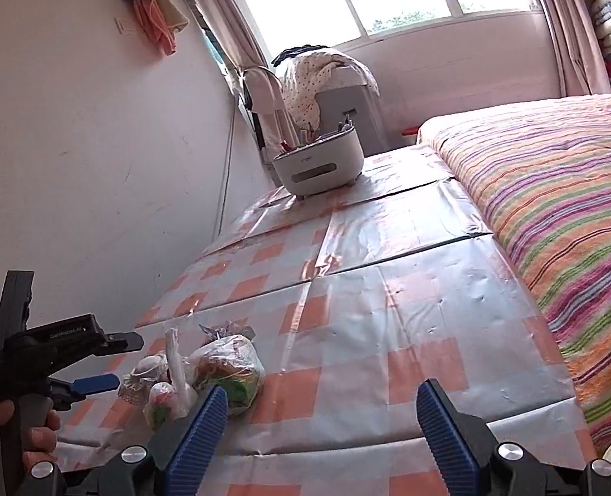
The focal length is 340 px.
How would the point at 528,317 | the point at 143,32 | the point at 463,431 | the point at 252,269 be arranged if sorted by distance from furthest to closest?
the point at 143,32
the point at 252,269
the point at 528,317
the point at 463,431

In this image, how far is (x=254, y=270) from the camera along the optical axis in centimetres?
54.3

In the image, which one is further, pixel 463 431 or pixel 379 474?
pixel 379 474

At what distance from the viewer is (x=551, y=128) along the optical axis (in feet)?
2.13

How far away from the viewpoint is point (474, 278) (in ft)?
0.97

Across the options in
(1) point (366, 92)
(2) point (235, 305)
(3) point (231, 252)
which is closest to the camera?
(2) point (235, 305)

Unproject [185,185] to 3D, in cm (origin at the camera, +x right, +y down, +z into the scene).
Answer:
(-40.1, -21.9, 108.9)

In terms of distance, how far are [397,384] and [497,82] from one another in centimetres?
275.5

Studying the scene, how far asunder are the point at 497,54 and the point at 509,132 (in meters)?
2.01

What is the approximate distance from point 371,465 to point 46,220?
0.76 meters

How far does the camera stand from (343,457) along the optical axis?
0.18m

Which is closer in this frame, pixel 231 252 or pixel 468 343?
pixel 468 343

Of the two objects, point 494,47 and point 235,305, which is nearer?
point 235,305

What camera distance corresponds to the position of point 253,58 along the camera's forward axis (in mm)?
1579

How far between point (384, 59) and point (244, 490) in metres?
2.72

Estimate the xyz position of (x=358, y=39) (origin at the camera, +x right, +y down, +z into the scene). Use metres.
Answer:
(0.373, -1.609, 2.250)

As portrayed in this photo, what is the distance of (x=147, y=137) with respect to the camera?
0.96 meters

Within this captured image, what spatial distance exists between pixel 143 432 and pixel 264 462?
6.25 inches

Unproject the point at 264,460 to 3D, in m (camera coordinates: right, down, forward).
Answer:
(-0.031, 0.147, 0.205)

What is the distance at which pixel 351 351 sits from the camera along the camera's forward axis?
0.28 metres

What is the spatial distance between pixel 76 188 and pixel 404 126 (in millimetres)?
2343

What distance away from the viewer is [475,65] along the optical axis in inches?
83.81

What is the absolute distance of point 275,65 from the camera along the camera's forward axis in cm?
206.6
